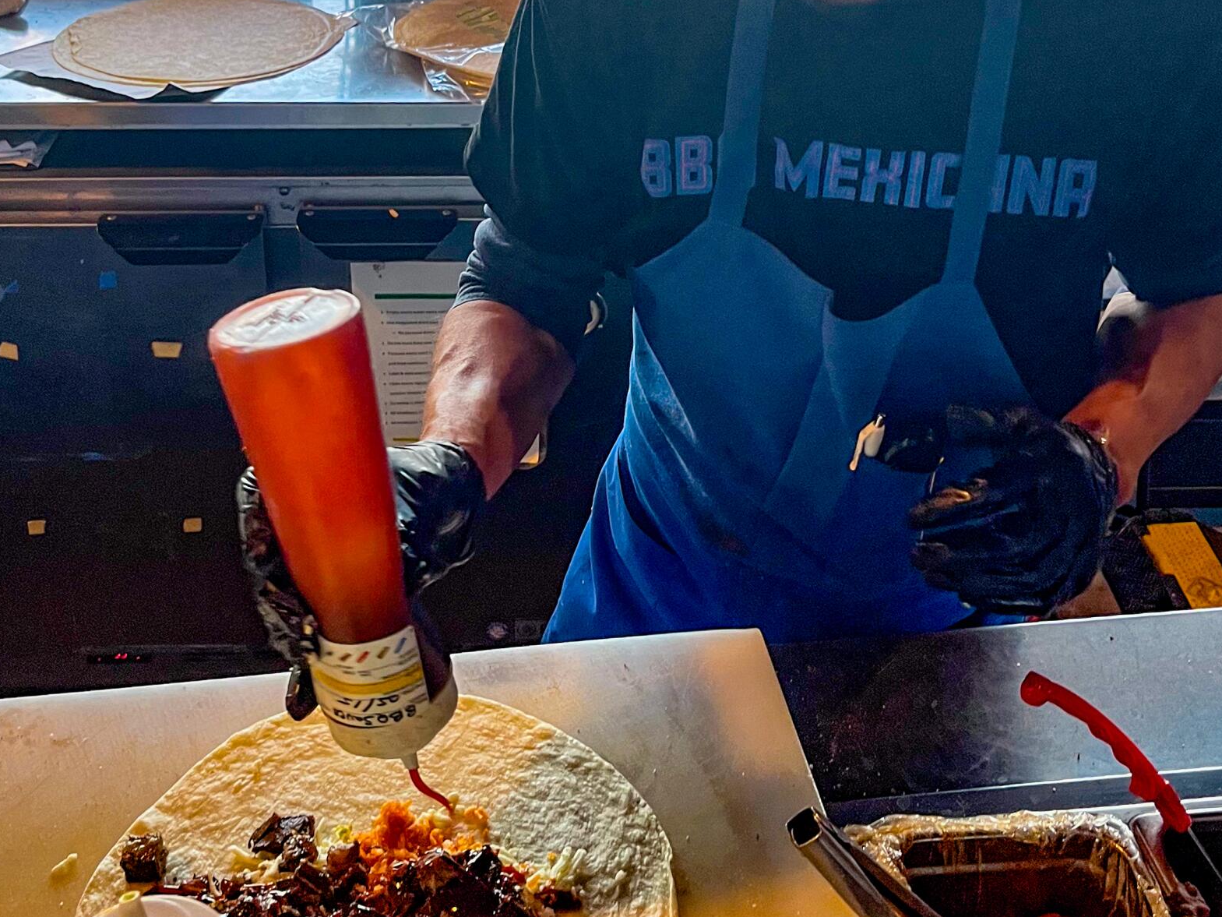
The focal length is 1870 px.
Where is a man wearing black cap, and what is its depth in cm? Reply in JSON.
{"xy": [869, 92], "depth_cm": 115.2}
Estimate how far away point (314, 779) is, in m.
1.003
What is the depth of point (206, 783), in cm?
97.0
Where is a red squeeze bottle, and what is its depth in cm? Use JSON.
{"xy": [334, 513], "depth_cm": 77.1}
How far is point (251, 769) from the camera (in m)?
0.987
